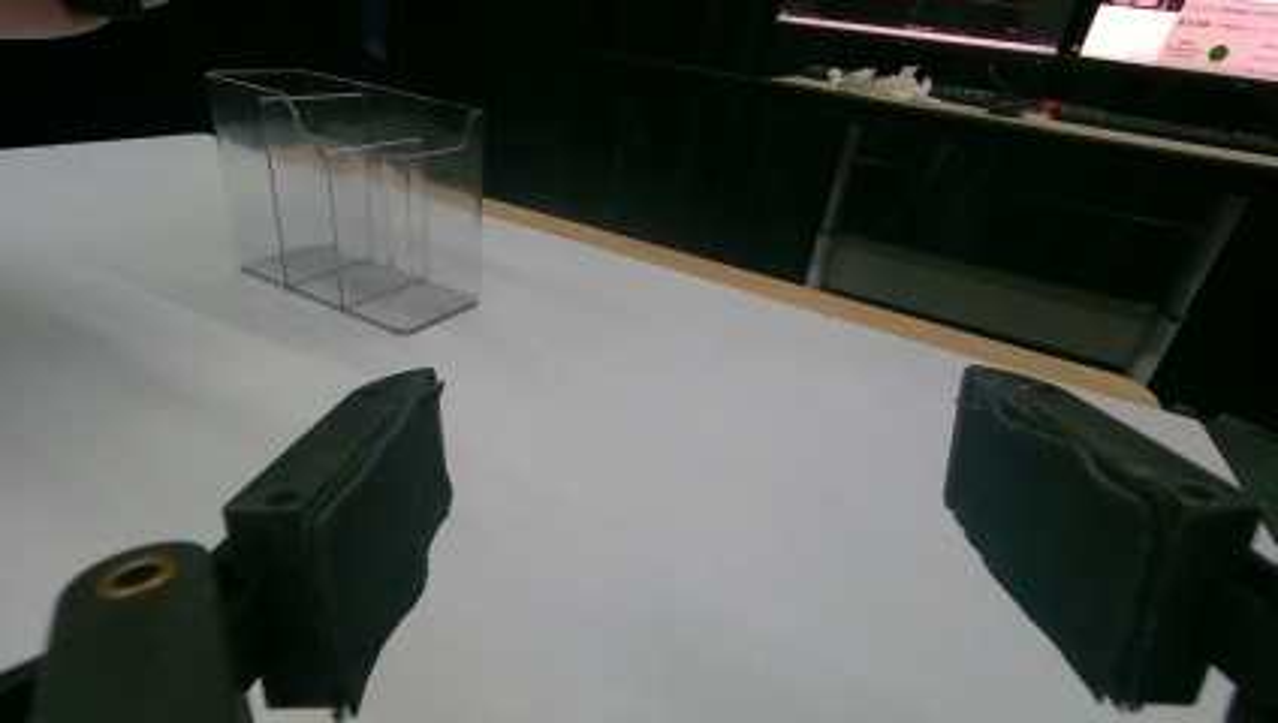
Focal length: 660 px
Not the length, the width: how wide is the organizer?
Approximately 13.5 cm
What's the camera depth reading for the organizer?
Approximately 28.2 cm
